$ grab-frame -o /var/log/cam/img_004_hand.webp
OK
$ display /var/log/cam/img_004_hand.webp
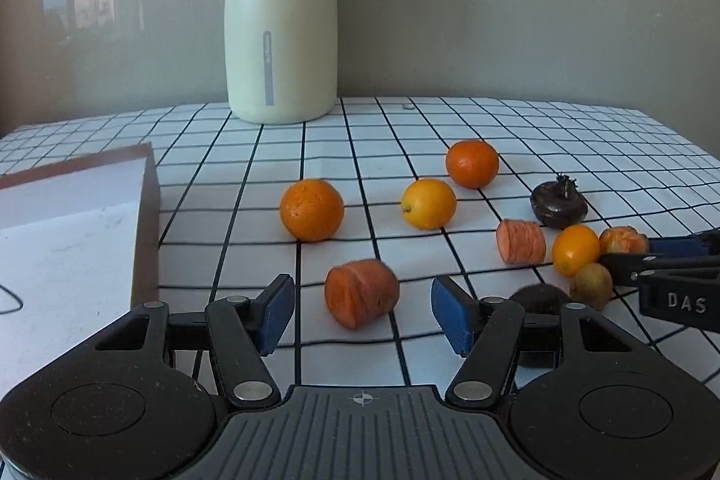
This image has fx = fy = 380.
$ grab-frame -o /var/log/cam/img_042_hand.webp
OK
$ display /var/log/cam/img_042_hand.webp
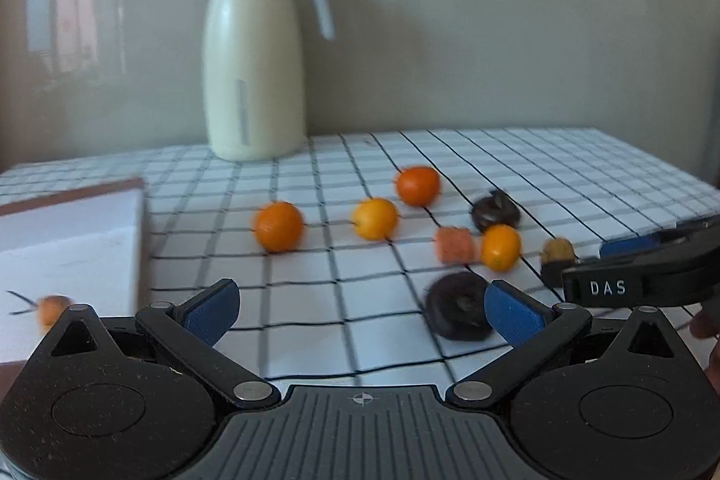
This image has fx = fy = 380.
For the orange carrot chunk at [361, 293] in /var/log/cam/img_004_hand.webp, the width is 3.6 cm.
